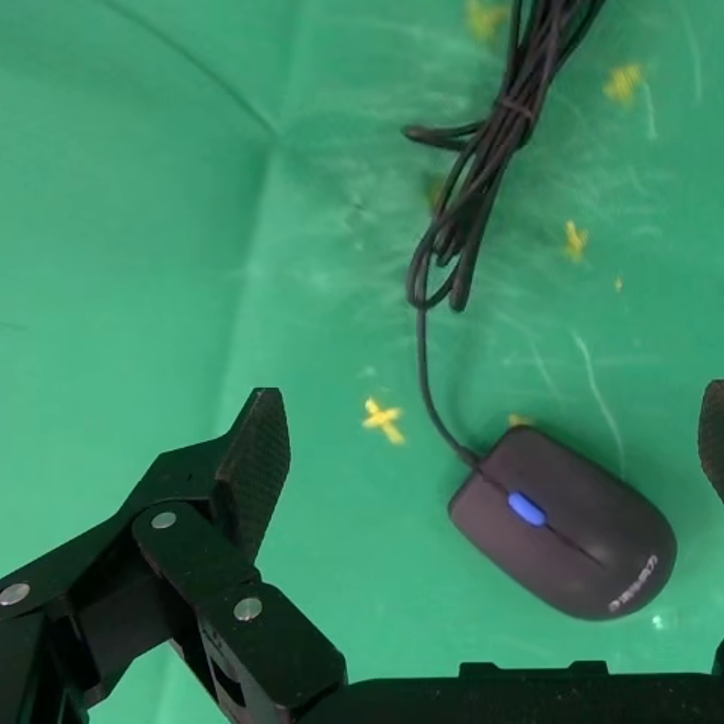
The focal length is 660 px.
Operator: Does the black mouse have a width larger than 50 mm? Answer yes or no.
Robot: Yes.
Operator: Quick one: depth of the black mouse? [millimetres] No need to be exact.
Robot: 270 mm.
